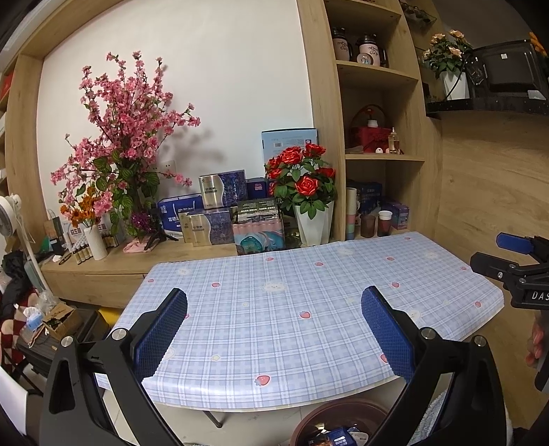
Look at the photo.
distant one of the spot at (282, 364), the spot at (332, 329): the spot at (332, 329)
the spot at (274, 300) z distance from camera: 57.1 centimeters
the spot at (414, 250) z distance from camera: 73.6 centimeters
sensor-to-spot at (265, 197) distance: 105.1 centimeters
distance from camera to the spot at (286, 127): 105.0 centimeters
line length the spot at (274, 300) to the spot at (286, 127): 86.2 centimeters
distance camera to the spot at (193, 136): 103.7 centimeters
